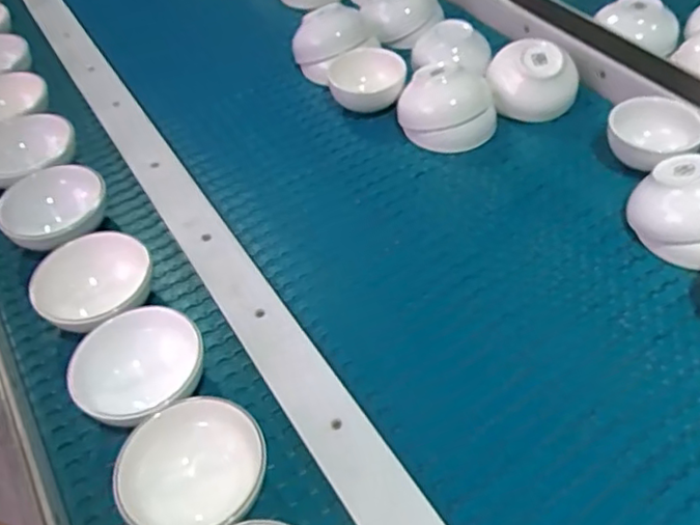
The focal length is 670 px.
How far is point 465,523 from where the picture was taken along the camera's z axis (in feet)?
1.69

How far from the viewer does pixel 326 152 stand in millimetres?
825

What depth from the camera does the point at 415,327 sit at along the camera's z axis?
2.101 ft

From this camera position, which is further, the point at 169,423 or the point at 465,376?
the point at 465,376

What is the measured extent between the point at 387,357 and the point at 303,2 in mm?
685

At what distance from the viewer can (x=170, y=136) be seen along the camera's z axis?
87.8 cm

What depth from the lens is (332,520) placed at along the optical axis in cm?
52.5

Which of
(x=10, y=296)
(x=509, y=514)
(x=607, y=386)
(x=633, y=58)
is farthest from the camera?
(x=633, y=58)

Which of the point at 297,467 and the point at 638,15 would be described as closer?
the point at 297,467

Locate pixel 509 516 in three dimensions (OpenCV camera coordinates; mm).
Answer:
(124, 197, 518)

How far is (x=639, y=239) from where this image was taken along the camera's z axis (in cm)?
68.4

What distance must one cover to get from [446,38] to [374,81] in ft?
0.37

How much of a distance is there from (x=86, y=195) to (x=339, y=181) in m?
0.29

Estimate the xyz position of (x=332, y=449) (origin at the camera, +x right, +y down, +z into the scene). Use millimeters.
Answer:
(-15, 157, 563)

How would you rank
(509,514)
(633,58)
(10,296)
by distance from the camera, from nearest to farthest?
(509,514)
(10,296)
(633,58)

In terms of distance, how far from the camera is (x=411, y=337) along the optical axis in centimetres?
63.3

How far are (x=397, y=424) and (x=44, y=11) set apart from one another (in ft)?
3.06

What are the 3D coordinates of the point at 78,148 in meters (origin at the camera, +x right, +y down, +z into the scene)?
(-0.331, -0.138, 0.819)

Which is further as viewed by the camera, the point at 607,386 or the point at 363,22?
the point at 363,22

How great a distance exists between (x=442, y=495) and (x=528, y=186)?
0.38 metres

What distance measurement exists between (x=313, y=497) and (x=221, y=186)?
0.40 metres

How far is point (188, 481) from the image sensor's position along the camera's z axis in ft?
1.80

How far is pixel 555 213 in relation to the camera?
72.6cm
